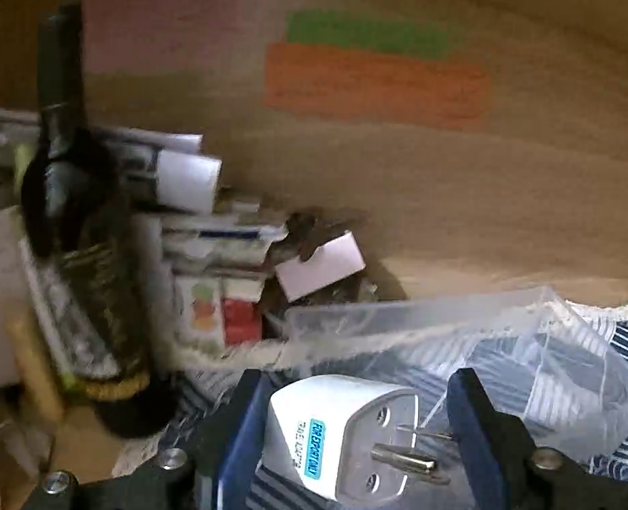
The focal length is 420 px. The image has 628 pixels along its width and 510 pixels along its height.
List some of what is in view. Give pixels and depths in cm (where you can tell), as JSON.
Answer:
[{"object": "white plug", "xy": [347, 439], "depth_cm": 8.9}, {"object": "clear box", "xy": [495, 338]}]

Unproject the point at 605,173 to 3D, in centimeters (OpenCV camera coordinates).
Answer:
(33.7, -10.2, 39.2)

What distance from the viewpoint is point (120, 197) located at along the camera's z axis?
8.57 inches

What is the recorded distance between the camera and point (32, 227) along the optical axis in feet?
0.629

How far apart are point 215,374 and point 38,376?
0.147 metres

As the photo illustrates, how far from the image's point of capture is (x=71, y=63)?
17.3cm

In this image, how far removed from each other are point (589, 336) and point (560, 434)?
5.41 inches

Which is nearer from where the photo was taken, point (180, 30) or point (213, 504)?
point (213, 504)

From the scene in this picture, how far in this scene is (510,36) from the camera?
32.2 centimetres

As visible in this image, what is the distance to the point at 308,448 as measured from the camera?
0.310ft

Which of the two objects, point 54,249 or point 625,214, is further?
point 625,214

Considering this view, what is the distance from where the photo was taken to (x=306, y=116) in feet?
1.178

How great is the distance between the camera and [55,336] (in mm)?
258

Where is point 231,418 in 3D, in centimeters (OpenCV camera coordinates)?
(-2.0, 3.8, 9.1)

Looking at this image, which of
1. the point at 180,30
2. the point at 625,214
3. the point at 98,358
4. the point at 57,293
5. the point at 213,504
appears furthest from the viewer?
the point at 625,214

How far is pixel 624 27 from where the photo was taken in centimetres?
21.3

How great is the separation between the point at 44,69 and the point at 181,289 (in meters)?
0.184

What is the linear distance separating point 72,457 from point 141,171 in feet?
0.711
